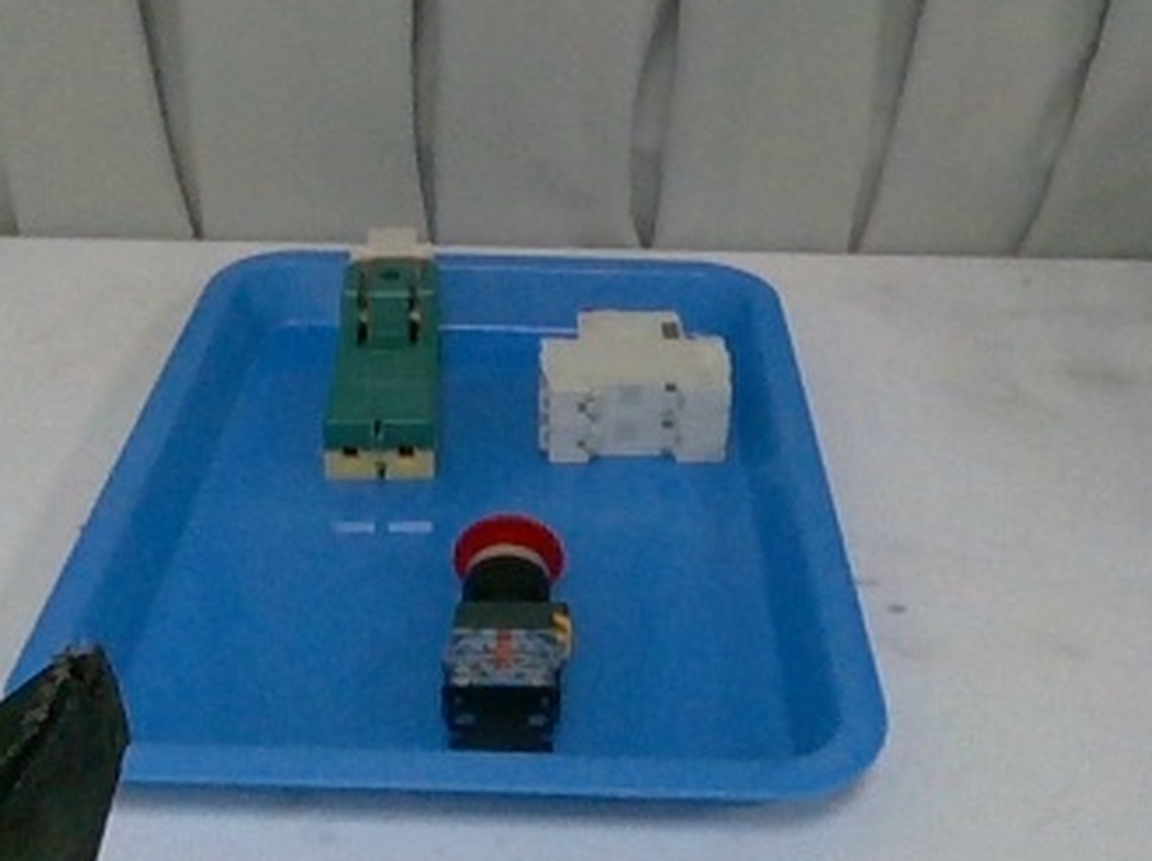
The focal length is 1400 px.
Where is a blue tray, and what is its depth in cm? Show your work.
Position in the image: (271, 600)
Endpoints: (94, 513), (839, 535)
Apparent span = sqrt((839 - 94)^2 + (535 - 513)^2) = 745 px
True span ≈ 26.2 cm
Depth = focal length * true span / apparent span = 1400 * 26.2 / 745 = 49.2 cm
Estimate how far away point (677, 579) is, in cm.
51.8
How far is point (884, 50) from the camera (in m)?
0.68
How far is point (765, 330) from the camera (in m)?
0.62
